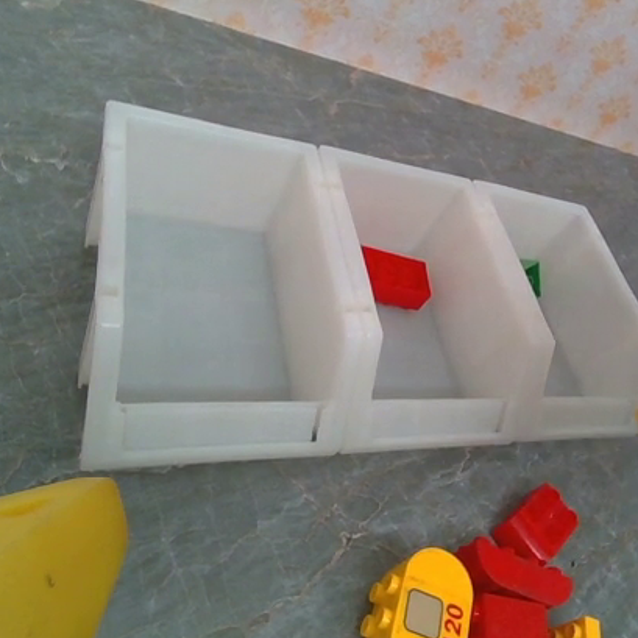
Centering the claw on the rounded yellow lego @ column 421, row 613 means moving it 2 millimetres to the right and 192 millimetres down.
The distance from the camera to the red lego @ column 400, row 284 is 421 millimetres.
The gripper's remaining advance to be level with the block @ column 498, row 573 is 151 millimetres.
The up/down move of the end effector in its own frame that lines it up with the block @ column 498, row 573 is 204 millimetres down.
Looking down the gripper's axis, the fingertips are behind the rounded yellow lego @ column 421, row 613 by 118 millimetres.
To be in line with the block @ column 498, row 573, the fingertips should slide 41 millimetres to the right.
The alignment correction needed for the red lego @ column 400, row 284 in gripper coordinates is 14 millimetres to the left and 115 millimetres down.
